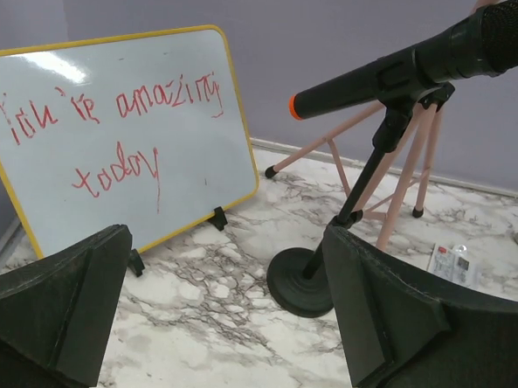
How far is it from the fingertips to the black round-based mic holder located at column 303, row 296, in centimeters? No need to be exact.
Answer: approximately 37 cm
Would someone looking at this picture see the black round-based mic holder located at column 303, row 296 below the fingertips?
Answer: yes
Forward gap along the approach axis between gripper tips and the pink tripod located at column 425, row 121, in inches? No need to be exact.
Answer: approximately 10 in
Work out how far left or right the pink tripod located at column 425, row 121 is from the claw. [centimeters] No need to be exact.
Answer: right 23 cm
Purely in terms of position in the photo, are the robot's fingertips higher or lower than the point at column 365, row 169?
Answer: lower
